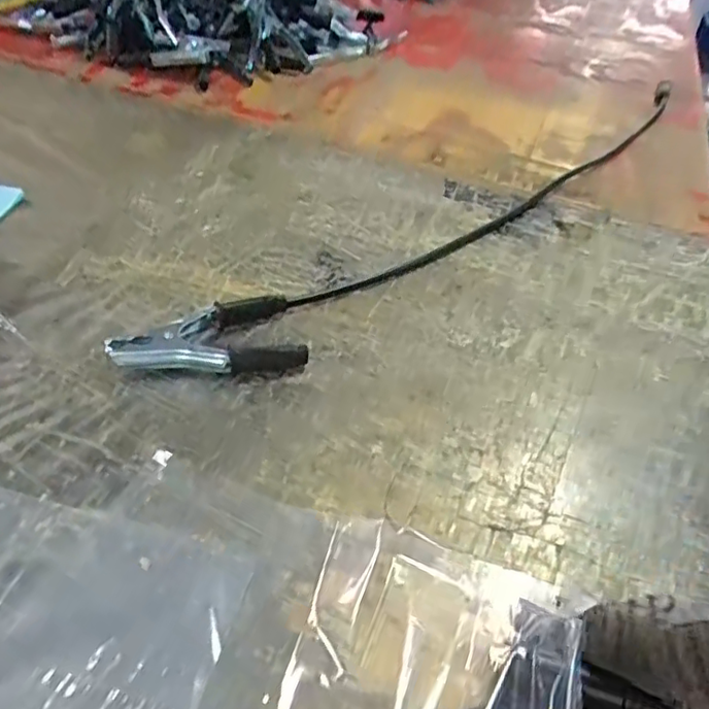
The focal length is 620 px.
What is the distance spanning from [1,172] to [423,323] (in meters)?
0.50

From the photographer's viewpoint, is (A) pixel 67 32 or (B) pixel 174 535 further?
(A) pixel 67 32

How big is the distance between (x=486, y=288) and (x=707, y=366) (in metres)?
0.20

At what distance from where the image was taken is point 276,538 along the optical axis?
38.2cm

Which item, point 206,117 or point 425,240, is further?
point 206,117

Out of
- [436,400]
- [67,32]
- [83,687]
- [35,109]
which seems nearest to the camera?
[83,687]

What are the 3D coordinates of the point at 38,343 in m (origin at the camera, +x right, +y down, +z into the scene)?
(-0.247, -0.008, 0.486)

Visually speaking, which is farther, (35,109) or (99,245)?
(35,109)

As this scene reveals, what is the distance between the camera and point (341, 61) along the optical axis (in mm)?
1075

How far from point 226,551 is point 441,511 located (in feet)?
0.45

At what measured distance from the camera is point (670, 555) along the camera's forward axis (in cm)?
39.5

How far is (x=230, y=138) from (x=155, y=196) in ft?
0.60

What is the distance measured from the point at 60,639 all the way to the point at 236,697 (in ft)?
0.32

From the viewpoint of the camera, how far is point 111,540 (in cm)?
37.3

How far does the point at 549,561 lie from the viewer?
385 millimetres

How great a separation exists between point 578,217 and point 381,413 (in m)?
0.39

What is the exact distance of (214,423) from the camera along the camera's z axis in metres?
0.45

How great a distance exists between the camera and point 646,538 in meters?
0.40

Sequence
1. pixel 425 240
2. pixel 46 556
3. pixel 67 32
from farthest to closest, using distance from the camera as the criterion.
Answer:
pixel 67 32, pixel 425 240, pixel 46 556

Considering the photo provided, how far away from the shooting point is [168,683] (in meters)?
0.31

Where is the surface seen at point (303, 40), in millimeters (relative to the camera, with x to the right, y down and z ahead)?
(-89, -550, 1090)

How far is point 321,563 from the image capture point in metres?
0.38

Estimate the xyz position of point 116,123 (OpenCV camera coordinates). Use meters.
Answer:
(-0.307, -0.299, 0.804)
